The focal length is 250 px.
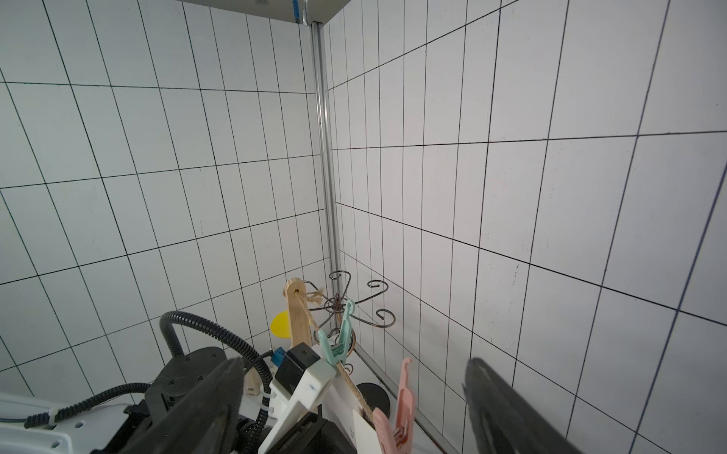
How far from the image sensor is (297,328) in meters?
0.369

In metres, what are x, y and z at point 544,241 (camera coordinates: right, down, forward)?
(0.261, 0.019, 0.347)

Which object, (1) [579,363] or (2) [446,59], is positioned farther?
(2) [446,59]

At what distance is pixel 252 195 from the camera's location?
732mm

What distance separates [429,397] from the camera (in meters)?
0.626

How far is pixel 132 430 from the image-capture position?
0.280m

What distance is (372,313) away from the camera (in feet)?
2.573

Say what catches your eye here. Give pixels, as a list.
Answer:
- pink peg (401, 401)

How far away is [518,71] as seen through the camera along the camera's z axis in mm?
336

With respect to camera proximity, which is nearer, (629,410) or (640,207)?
(640,207)

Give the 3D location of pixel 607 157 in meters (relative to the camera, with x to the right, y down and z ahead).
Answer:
(0.279, -0.071, 0.279)

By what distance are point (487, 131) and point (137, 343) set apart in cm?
89.5

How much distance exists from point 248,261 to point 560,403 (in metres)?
0.746

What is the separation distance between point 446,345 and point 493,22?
1.768 feet

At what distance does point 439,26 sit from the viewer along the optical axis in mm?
420

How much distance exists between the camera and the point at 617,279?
29.0 centimetres

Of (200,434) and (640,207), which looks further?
(640,207)

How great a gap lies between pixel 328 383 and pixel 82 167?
0.665 metres
